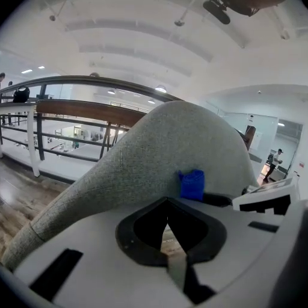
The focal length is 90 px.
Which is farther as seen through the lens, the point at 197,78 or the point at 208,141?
the point at 197,78

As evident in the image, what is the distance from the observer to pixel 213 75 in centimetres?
204.1

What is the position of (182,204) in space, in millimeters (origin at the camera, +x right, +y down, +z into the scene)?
(29, 55, 87)

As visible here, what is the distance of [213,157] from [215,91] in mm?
3186

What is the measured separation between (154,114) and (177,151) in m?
0.072

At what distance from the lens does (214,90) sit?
208.1cm

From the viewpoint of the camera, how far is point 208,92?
2.366 meters

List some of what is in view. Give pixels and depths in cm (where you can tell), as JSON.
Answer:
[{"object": "backrest", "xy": [163, 145], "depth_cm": 14.0}, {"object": "cloth", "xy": [192, 185]}]

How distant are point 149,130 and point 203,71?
446.8cm

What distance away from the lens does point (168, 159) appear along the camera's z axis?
146mm

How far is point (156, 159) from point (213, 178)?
0.143m

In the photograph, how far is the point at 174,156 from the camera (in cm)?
15.0

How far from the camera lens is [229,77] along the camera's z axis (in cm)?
149.2

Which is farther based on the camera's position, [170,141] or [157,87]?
[157,87]

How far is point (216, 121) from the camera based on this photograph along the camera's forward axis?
0.172 m

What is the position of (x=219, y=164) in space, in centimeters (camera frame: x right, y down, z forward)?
(14.9, 2.3, 17.6)

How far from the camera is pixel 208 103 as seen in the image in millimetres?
3308

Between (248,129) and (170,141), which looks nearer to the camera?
(170,141)
